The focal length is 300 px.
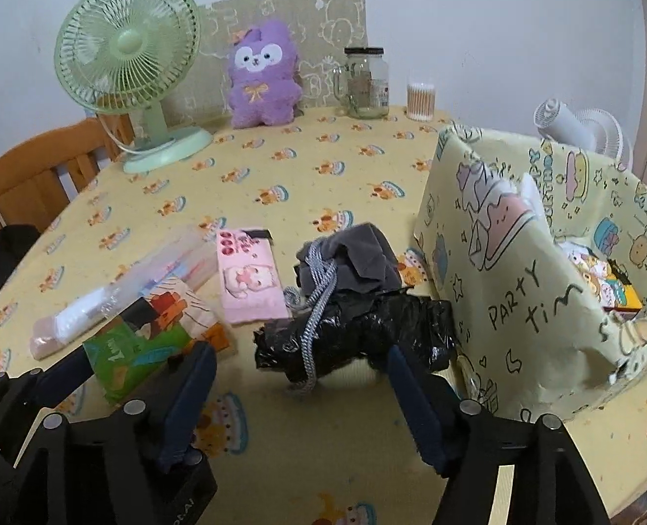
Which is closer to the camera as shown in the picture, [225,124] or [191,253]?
[191,253]

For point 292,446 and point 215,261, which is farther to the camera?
point 215,261

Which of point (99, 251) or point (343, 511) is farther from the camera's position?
point (99, 251)

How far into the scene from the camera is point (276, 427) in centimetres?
13.4

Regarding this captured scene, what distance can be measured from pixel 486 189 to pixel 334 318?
0.09 metres

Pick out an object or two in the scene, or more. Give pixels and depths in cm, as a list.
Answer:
- grey drawstring pouch (352, 259): 15.2 cm

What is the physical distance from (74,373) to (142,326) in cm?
5.2

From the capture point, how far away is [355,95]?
48.7 centimetres

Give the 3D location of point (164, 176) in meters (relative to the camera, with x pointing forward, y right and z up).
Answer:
(0.385, -0.229, 0.128)

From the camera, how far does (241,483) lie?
110mm

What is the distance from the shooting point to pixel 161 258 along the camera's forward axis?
215mm

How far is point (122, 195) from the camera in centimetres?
35.3

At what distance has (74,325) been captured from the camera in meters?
0.17

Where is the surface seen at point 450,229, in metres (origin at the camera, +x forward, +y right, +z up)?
(0.154, 0.069, 0.018)

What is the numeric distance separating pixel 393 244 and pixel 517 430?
0.18m

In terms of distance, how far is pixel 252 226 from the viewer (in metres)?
0.27

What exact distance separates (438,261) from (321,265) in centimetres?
7.3

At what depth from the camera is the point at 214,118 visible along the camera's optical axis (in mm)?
590
